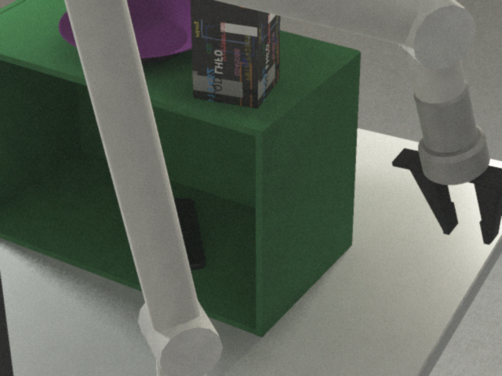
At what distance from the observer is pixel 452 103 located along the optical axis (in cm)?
117.1

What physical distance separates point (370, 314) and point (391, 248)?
0.429ft

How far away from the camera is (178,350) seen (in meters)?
1.180

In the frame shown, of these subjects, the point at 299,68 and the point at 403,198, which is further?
the point at 403,198

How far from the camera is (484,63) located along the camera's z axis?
371.7cm

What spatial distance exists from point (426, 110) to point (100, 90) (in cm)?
31.1

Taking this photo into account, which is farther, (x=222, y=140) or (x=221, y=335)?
(x=222, y=140)

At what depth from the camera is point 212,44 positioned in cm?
128.3

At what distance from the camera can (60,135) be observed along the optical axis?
1669 millimetres

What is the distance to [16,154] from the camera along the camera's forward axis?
5.250 ft

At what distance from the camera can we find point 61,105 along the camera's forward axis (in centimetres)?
165.2

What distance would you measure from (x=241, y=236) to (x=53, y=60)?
31.5 centimetres

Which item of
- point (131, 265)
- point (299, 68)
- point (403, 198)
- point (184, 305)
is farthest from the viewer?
point (403, 198)

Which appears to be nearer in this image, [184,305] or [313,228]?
[184,305]

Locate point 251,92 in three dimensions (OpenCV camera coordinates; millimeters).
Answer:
(0, -94, 1297)

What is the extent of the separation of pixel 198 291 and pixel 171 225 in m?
0.341

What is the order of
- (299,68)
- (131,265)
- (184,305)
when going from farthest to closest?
(131,265) → (299,68) → (184,305)

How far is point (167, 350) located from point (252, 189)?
17.48 inches

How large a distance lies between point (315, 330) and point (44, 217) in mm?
382

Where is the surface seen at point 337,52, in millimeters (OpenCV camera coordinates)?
(93, -145, 1412)

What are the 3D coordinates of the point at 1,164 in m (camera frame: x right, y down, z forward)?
(-0.300, -0.028, 1.580)

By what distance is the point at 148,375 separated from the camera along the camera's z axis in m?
1.345

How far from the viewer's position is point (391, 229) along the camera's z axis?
1.572 meters
